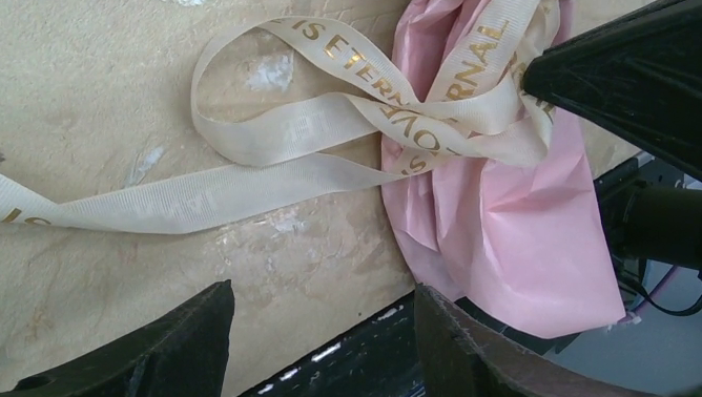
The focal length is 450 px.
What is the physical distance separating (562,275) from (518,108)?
8.9 cm

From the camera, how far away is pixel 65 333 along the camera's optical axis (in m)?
0.169

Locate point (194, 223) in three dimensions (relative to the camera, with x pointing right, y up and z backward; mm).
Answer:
(-66, -11, -191)

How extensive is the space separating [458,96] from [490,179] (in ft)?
0.153

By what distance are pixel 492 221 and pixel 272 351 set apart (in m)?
0.126

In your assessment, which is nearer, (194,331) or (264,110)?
(194,331)

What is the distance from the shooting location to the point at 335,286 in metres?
0.239

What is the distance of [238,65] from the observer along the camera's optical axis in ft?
0.633

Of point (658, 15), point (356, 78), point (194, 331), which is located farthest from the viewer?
point (356, 78)

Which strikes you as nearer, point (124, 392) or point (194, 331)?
point (124, 392)

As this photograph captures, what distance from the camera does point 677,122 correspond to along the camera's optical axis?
158 millimetres

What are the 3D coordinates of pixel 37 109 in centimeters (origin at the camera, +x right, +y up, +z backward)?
(-10.9, 3.1, -15.6)

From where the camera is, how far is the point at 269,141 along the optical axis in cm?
20.5

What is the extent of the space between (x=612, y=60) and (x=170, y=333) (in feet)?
0.546

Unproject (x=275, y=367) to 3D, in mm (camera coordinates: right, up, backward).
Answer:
(-38, -86, -225)

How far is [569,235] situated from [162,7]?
213mm

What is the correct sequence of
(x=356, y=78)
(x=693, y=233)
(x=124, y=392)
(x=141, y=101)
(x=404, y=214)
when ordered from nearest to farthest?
(x=124, y=392) → (x=141, y=101) → (x=356, y=78) → (x=404, y=214) → (x=693, y=233)

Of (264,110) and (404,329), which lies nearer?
(264,110)

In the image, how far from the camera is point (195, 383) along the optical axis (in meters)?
0.107

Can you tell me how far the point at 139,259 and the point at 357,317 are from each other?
12.1cm

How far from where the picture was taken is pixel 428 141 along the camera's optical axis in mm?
192

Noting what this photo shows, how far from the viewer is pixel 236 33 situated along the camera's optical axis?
7.50 inches

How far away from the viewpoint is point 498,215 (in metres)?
0.219
